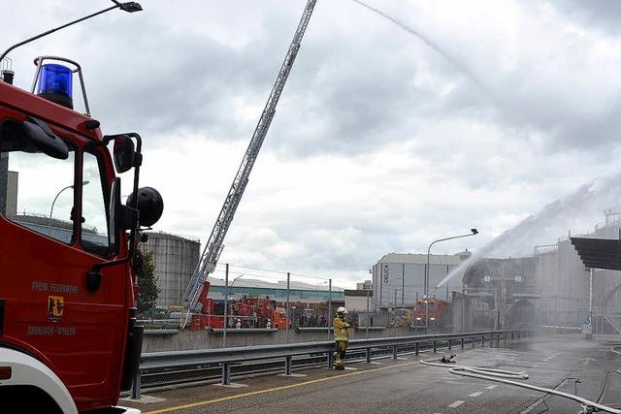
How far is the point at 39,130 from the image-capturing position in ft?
13.2

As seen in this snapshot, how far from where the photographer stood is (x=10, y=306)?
3764mm

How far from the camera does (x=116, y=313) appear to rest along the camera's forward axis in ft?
15.0

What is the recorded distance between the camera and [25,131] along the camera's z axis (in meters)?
3.98

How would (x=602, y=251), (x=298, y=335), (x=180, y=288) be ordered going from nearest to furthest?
(x=298, y=335), (x=602, y=251), (x=180, y=288)

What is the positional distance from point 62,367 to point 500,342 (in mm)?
37993

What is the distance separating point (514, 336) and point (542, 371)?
101 ft

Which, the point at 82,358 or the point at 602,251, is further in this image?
the point at 602,251

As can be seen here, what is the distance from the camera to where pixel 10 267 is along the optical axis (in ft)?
12.4

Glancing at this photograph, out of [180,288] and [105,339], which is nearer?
[105,339]

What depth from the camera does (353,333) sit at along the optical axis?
2694cm

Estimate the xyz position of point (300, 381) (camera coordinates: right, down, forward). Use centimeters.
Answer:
(-20, 346, 1367)

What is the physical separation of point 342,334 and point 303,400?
215 inches

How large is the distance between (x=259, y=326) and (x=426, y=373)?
11560mm

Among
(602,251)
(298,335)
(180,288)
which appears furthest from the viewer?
(180,288)

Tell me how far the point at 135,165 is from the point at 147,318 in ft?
35.1

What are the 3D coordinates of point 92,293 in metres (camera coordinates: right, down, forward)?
(-1.38, 0.55, 4.36)

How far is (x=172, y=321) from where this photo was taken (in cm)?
1734

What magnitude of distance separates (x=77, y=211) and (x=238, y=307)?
26597 mm

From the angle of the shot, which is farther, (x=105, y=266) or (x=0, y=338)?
(x=105, y=266)

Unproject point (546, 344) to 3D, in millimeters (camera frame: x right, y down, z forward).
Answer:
(13186, 7690, 38500)

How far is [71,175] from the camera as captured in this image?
433 cm

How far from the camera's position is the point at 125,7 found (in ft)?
45.3
